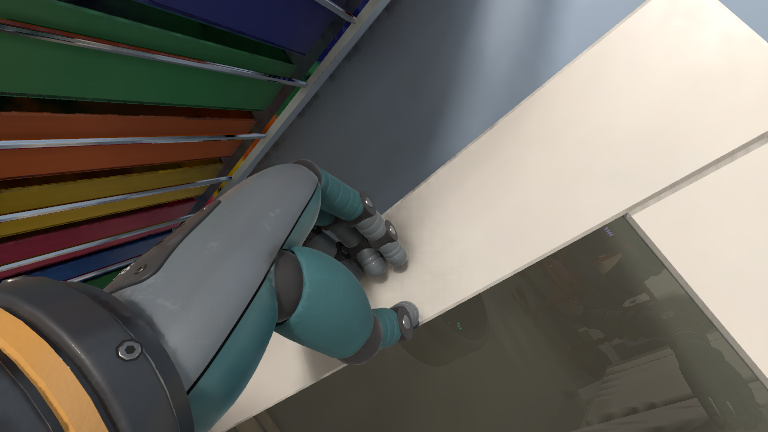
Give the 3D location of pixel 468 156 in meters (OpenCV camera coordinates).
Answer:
(0.049, -0.034, 0.186)

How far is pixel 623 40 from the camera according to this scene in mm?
147

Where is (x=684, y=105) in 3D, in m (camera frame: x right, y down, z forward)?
(0.128, -0.047, 0.138)

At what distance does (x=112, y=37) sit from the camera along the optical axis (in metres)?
0.187

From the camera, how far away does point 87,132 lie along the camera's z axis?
0.756ft

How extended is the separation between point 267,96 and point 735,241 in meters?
0.360

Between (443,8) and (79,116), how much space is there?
30.3cm

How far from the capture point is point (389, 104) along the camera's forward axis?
34.4 cm

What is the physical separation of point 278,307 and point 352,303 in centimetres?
2.5

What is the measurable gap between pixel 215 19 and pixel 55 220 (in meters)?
0.233

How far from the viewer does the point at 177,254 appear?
0.269ft

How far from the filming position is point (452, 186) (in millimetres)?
192

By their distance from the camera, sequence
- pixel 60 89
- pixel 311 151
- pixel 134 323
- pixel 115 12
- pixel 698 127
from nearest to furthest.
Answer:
1. pixel 134 323
2. pixel 698 127
3. pixel 60 89
4. pixel 115 12
5. pixel 311 151

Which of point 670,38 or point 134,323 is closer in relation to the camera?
point 134,323

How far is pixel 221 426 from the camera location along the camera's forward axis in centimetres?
33.1

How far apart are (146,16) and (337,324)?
36.2 cm

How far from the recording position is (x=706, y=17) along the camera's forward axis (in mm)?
133

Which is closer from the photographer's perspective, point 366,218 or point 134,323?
point 134,323

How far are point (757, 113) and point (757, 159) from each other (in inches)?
0.71

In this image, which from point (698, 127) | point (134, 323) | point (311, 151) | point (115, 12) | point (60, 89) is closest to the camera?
point (134, 323)

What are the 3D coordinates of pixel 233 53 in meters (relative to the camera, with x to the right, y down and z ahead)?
(-0.120, -0.130, 0.257)

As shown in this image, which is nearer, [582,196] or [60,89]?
[582,196]

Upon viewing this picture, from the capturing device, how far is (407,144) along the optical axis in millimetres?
347
